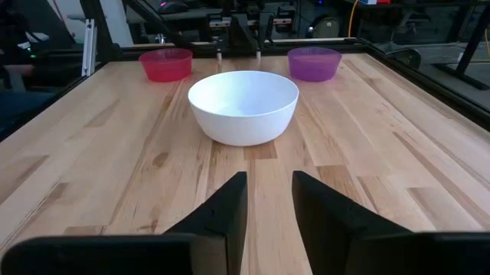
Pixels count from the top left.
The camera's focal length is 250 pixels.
Is the target, the white bowl located at (243, 100), left or right of where the fingers are?
A: left B: right
A
